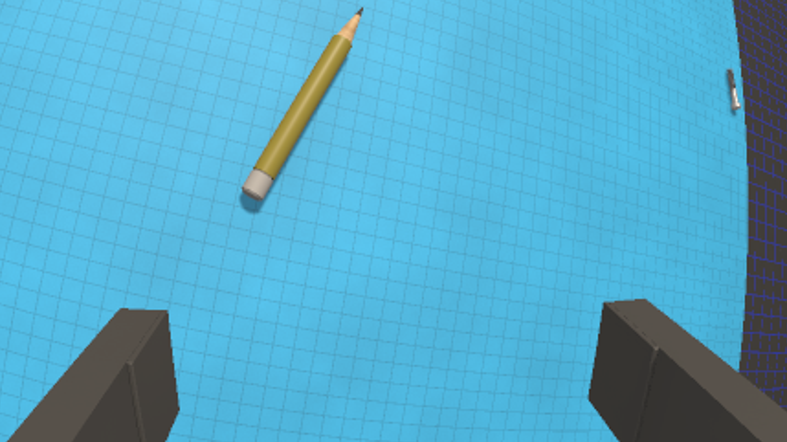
gripper to the pen at 299,112 move?? left right up down fwd back
[inches] Just the number. Positive means right and up and forward. (-1, 1, 7)
If we only count the gripper's forward direction, how far is the bolt at 732,90 from the fingertips in inches? Just the number. 11
What translation, sideways and vertical only, points the jaws at the bolt at 732,90 in inches? Just the number. Count right and up as positive. (11, 2)
From the camera, how far is the spot at 217,354 in inches? Just the number. 10
Looking at this frame, should the TCP go left to align with the spot at 217,354? Yes
